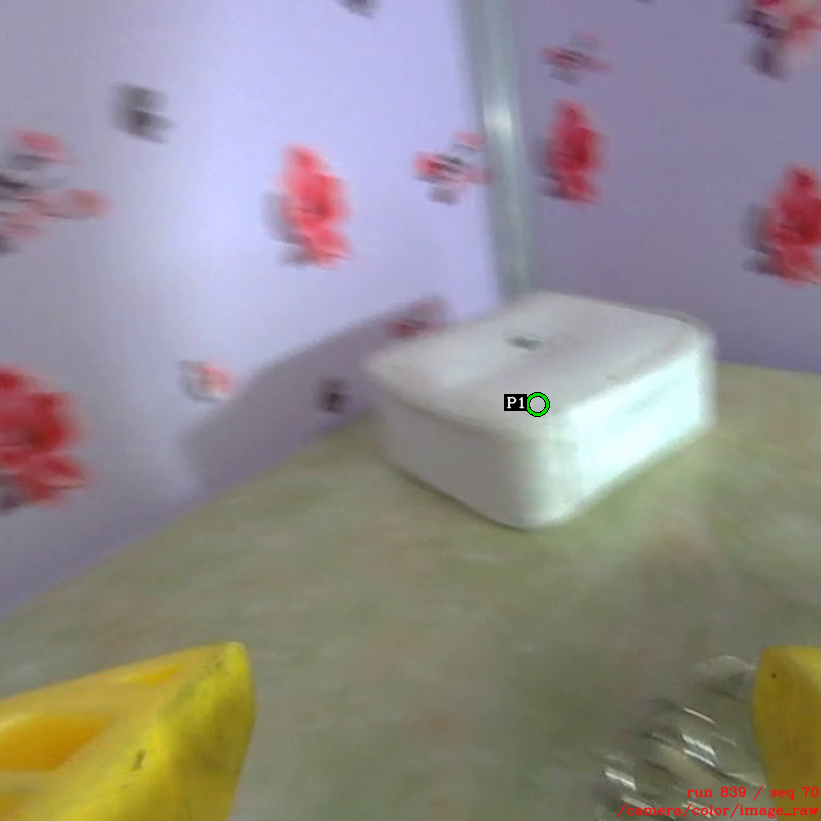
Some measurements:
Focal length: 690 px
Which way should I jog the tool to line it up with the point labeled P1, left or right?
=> That's right.
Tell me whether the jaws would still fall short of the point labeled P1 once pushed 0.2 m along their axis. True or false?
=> true
